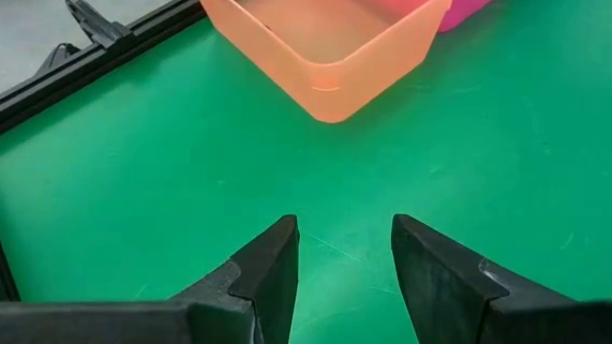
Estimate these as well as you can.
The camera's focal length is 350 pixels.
1. Would you say the point at (225, 144) or the point at (594, 270) is farther from the camera?
point at (225, 144)
2. Can you tell me which is farther away, the point at (593, 270) or the orange bin at (331, 28)?
orange bin at (331, 28)
3. please estimate depth for the point at (63, 183)
(in centimetres)
26.5
4. Tell me the distance from the viewpoint to the point at (29, 107). (in centimetres)
30.5
5. In this picture, how far from the camera is the point at (486, 184)? (in centimetres)
22.6
6. How far is the point at (290, 280) located from the orange bin at (331, 28)? (in centimetres)
27.2
